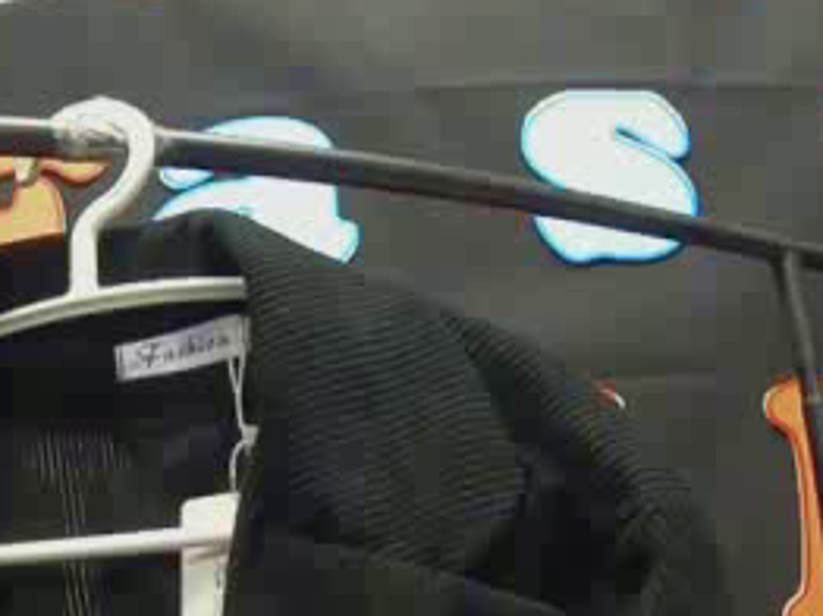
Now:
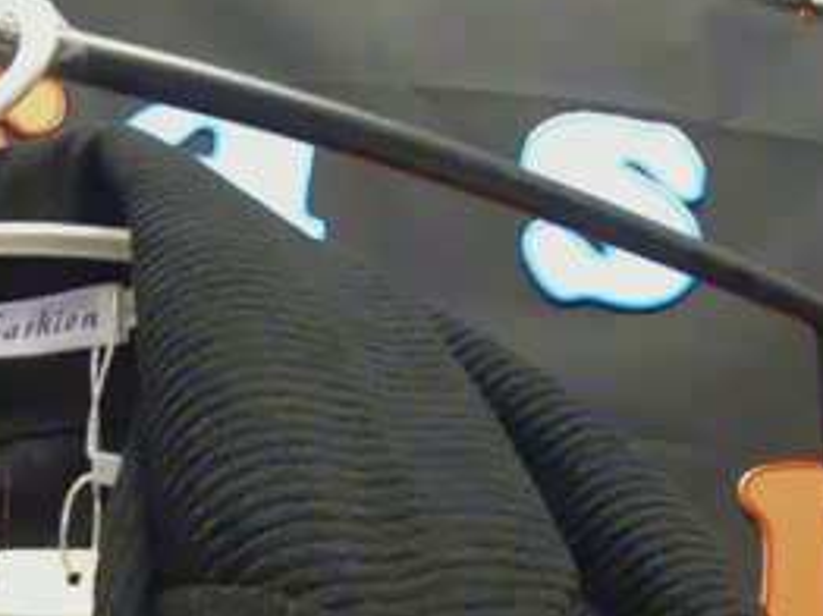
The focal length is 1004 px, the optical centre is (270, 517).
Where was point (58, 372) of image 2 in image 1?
[207, 378]
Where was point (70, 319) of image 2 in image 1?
[209, 341]
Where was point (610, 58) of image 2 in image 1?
[586, 35]
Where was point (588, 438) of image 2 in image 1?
[558, 371]
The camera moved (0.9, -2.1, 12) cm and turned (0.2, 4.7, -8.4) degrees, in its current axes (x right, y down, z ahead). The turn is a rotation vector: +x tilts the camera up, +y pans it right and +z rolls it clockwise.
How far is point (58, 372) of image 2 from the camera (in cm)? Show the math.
Match in image 1: (207, 378)
Lens distortion: too large to triangulate
Depth ~ 24.6 cm
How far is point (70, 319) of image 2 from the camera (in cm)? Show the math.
Match in image 1: (209, 341)
Lens distortion: too large to triangulate
Depth ~ 24.6 cm
